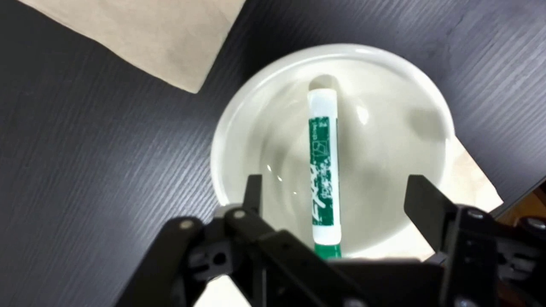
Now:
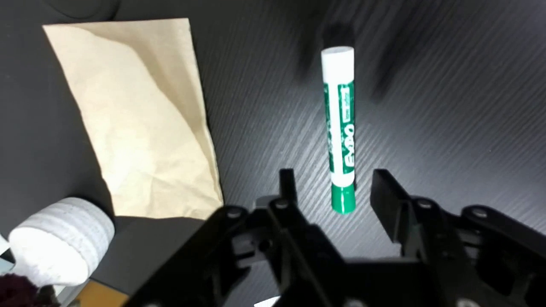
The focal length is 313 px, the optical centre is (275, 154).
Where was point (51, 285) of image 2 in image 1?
out of view
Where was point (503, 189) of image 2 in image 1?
[78, 197]
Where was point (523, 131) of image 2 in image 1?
[70, 145]
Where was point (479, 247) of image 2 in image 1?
on the gripper
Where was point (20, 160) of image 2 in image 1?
out of view
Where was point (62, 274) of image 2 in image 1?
out of view
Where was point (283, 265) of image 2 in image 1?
on the gripper
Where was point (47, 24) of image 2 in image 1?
out of view
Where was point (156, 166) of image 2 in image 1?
out of view
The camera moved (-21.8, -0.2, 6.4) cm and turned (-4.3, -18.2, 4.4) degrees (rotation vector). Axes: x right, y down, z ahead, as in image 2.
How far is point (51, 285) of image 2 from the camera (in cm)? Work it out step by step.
Same point in image 1: out of view, so can't triangulate
Estimated depth ≈ 28.1 cm
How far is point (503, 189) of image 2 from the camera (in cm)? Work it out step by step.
Same point in image 1: (78, 197)
Lens distortion: small
With the camera's turn undone = (78, 197) rotated by (4.3, 18.2, -4.4) degrees = (200, 179)
Shift in x = 200 − 503 = -303 px
Pixels from centre = 200 − 275 = -75 px
Depth = (focal length × move right − pixels from centre × move ahead) / shift = (313 × (-21.8) − (-75) × 6.4) / (-303) = (-6823.4 − (-480)) / (-303) = -6343.4 / (-303) = 20.9 cm
